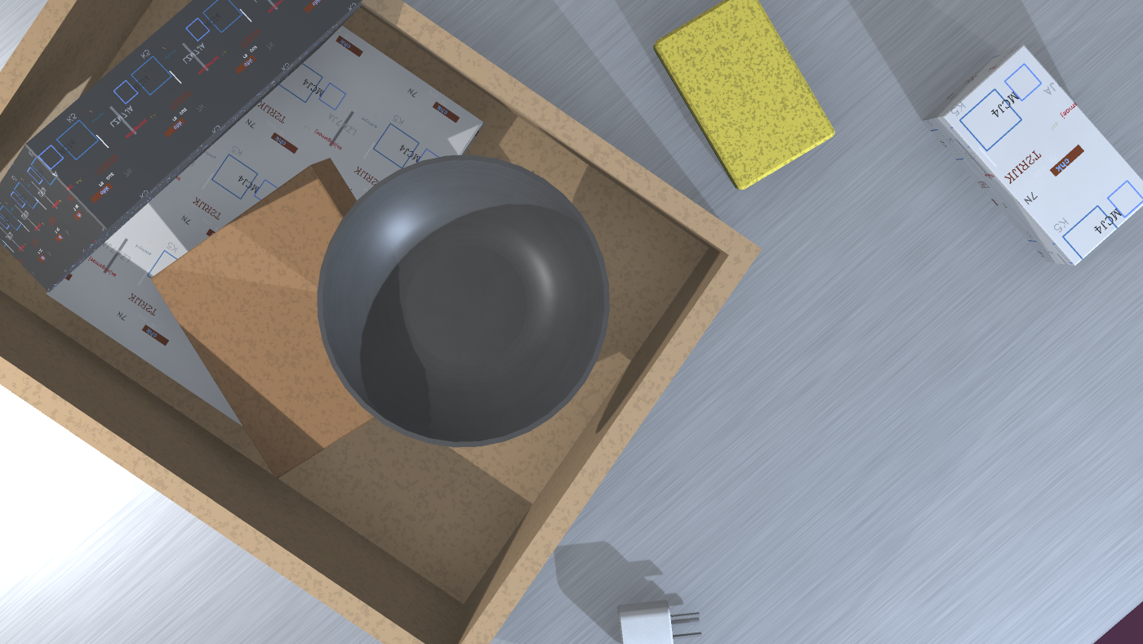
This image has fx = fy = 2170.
Less than 100 centimeters from the camera: is that where the sponge seen at [744, 90] is?
A: No
B: Yes
Answer: A
What's nearer the camera in this picture, the plug seen at [652, 623] or the spot at [282, 64]?
A: the spot at [282, 64]
B: the plug seen at [652, 623]
Answer: A
So how far away from us is the spot at [729, 31] in this picture?
A: 78 centimeters
B: 26 centimeters
C: 45 centimeters
D: 134 centimeters
Answer: D
What's the camera's distance to the box seen at [1038, 156]?
A: 129 centimeters
B: 202 centimeters
C: 316 centimeters
D: 82 centimeters
Answer: A
Tell me the distance from the viewpoint to the spot at [1084, 204].
A: 209 centimeters
B: 129 centimeters
C: 80 centimeters
Answer: B
Report the point-to-point distance between the spot at [475, 617] and the plug seen at [652, 623].
A: 16 centimeters
B: 35 centimeters
Answer: A
How far off is the sponge seen at [744, 90] from the spot at [11, 306]?
A: 47 centimeters
B: 78 centimeters
Answer: A
Calculate the distance from the spot at [282, 64] to the box seen at [1038, 156].
A: 45 centimeters
B: 23 centimeters
Answer: A
